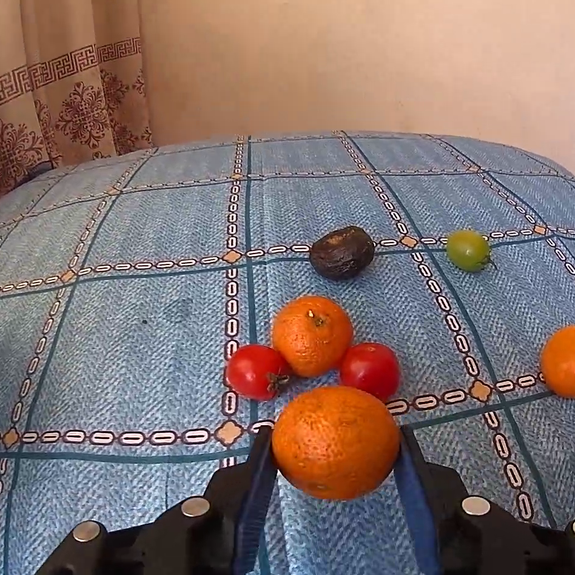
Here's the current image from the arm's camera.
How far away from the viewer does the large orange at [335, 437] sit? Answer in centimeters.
~9.8 cm.
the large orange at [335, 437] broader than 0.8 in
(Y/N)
Y.
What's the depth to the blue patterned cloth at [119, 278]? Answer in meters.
~0.218 m.
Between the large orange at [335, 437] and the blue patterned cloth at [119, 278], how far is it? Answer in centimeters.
~19.9 cm.
